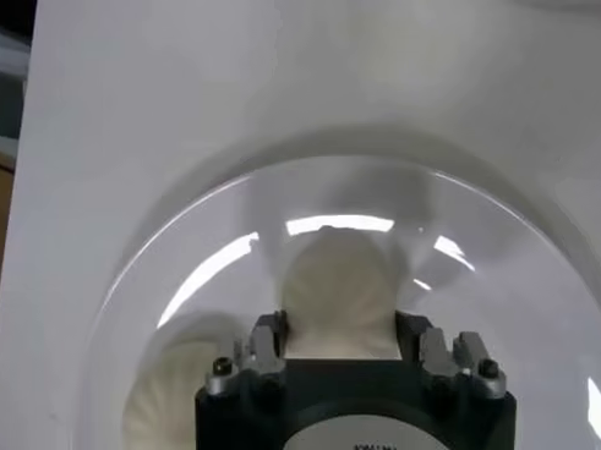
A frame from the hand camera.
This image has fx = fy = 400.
I'm wondering how far the spot at pixel [574, 433] is from the spot at pixel [257, 191]. I need it in millimeters. -> About 237 millimetres
Under 300 millimetres from the camera, the spot at pixel [130, 371]? (yes/no) -> Yes
At what distance from the camera does the spot at pixel [574, 433] appear in millimeters? -> About 230 millimetres
